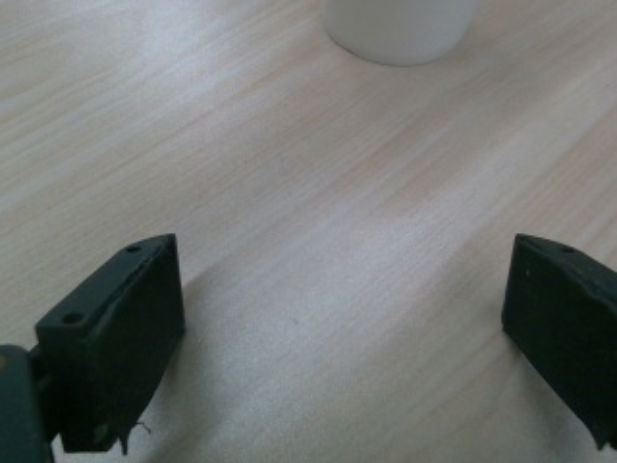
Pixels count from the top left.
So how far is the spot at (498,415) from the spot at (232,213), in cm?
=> roughly 8.8 cm
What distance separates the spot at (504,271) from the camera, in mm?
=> roughly 120 mm
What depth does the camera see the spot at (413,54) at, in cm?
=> roughly 15.1 cm
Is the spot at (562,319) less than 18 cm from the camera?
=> yes
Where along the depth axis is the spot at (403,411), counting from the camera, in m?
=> roughly 0.100 m
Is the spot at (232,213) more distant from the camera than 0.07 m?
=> yes
